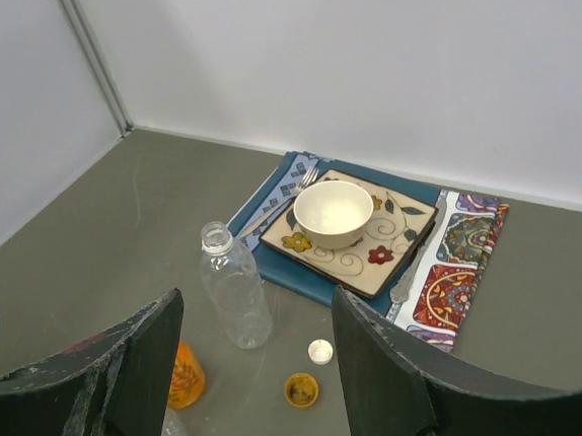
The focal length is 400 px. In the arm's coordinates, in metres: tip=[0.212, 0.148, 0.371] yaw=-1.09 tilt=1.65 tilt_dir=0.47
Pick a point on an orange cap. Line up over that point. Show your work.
Orange cap: pixel (301, 390)
Going straight down, the gripper lands: below the image
Error right in the image ≈ 0.000 m
Error up in the image ≈ 0.121 m
Image right, in the arm's axes = (cos(yaw), sin(yaw)) = (cos(-1.09), sin(-1.09)) = (0.462, -0.887)
Image up, in the arm's axes = (-sin(yaw), cos(yaw)) = (0.887, 0.462)
Move = error right · image right + error up · image up = 0.000 · (0.462, -0.887) + 0.121 · (0.887, 0.462) = (0.107, 0.056) m
Goal = tip + move = (0.212, 0.148) + (0.107, 0.056) = (0.319, 0.204) m
Distance to move = √(0.107² + 0.056²) = 0.121 m
Already lined up (within 0.02 m)? 0.121 ≥ 0.02, so no
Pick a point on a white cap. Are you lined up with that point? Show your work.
White cap: pixel (320, 352)
Going straight down, the gripper lands: below the image
Error right in the image ≈ 0.029 m
Error up in the image ≈ 0.168 m
Image right, in the arm's axes = (cos(yaw), sin(yaw)) = (cos(-1.09), sin(-1.09)) = (0.462, -0.887)
Image up, in the arm's axes = (-sin(yaw), cos(yaw)) = (0.887, 0.462)
Move = error right · image right + error up · image up = 0.029 · (0.462, -0.887) + 0.168 · (0.887, 0.462) = (0.162, 0.052) m
Goal = tip + move = (0.212, 0.148) + (0.162, 0.052) = (0.374, 0.200) m
Distance to move = √(0.162² + 0.052²) = 0.170 m
Lined up (within 0.02 m)? 0.170 ≥ 0.02, so no
